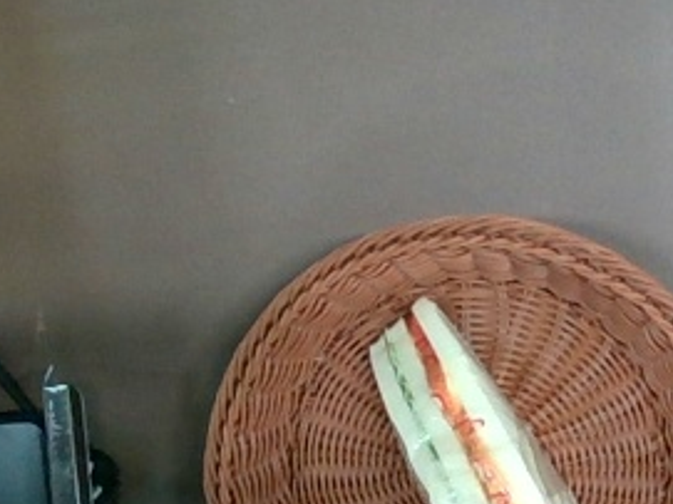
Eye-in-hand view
### Is the point at (428,252) less than 1000 millimeters out from the lens?
[a] Yes
[b] No
a

### Is the point at (45,502) less than 900 millimeters out from the lens?
[a] Yes
[b] No
a

### Is the point at (197,301) less than 300 millimeters out from the lens?
[a] Yes
[b] No
b

### Is the point at (617,264) less than 890 millimeters out from the lens?
[a] Yes
[b] No
a

### Is the point at (373,152) less than 900 millimeters out from the lens?
[a] Yes
[b] No
a

### Is the point at (23,242) less than 400 millimeters out from the lens?
[a] Yes
[b] No
b

### please estimate depth for the point at (497,23)
[a] 343 millimeters
[b] 526 millimeters
[c] 224 millimeters
b

### Next, the distance between the point at (45,502) and the point at (197,301).
[a] 264 millimeters
[b] 137 millimeters
b

